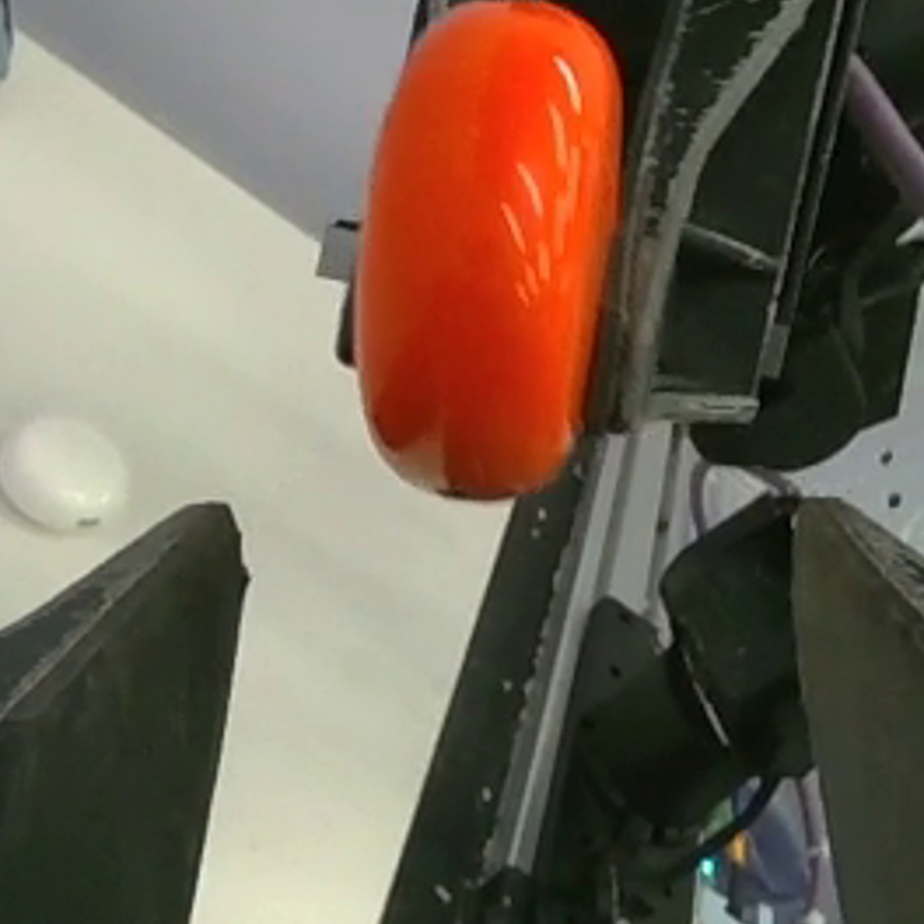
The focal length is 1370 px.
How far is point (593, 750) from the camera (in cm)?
55.3
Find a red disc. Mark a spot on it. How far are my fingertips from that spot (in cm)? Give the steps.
Where the fingertips would meet: at (510, 527), depth: about 14.9 cm
Red disc: at (491, 215), depth: about 11.8 cm
Ahead = object depth - fingertip depth = 11.8 - 14.9 = -3.1 cm
Right of the fingertips: about -0.1 cm
Down from the fingertips: about -3.1 cm
Straight-line distance = sqrt(ahead^2 + right^2 + down^2) = sqrt((-3.1)^2 + (-0.1)^2 + (-3.1)^2) = 4.4 cm
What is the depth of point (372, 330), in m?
0.121
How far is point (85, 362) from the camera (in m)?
0.578
